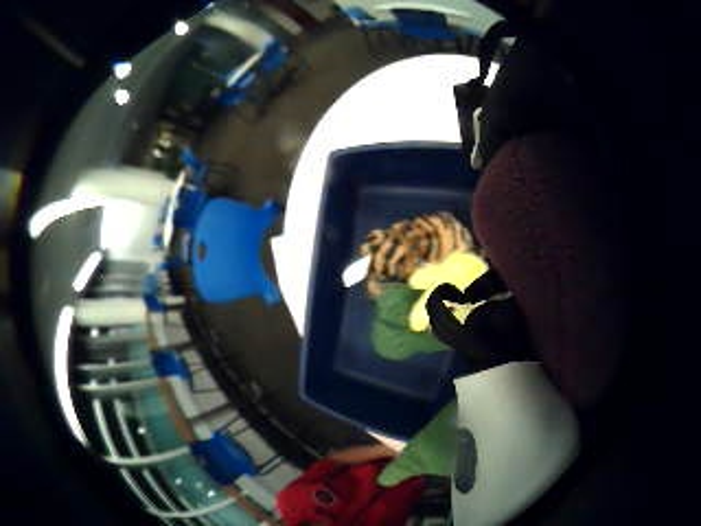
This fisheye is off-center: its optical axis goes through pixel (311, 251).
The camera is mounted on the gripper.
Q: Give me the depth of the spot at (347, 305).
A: That's 294 millimeters.
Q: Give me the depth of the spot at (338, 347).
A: That's 295 millimeters.
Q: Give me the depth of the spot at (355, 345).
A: That's 278 millimeters.
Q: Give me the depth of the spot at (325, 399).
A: That's 218 millimeters.
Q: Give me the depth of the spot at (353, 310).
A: That's 287 millimeters.
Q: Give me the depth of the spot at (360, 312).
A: That's 280 millimeters.
